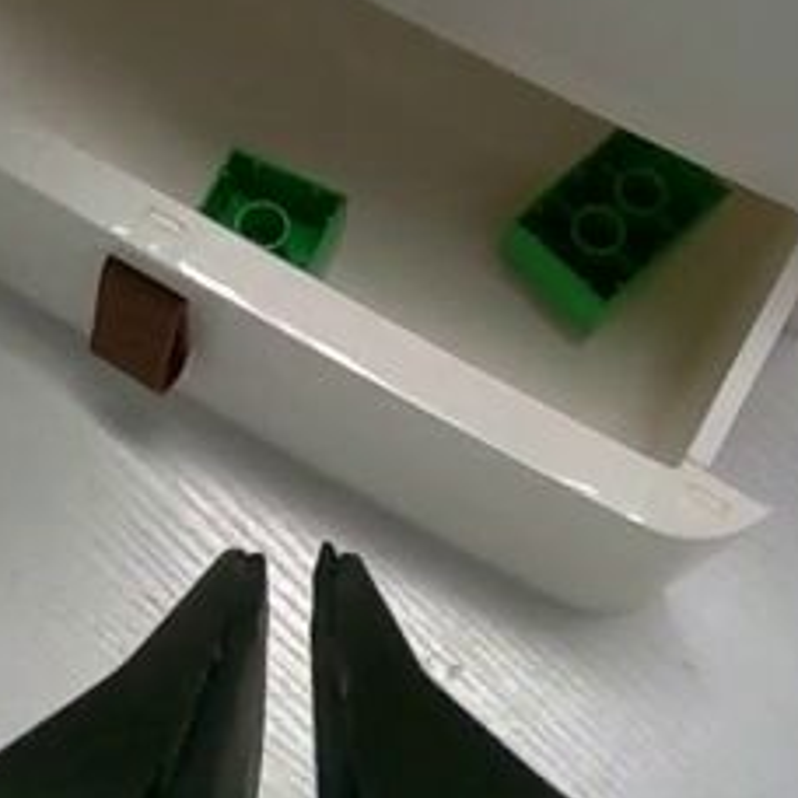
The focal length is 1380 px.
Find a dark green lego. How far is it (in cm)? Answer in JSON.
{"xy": [631, 201], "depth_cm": 34.8}
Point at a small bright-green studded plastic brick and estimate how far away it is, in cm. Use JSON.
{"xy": [271, 204], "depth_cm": 33.3}
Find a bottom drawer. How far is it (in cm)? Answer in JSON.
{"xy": [22, 47], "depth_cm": 37.5}
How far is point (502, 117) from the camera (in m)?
0.373
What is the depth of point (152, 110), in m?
0.371
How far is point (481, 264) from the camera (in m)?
0.360
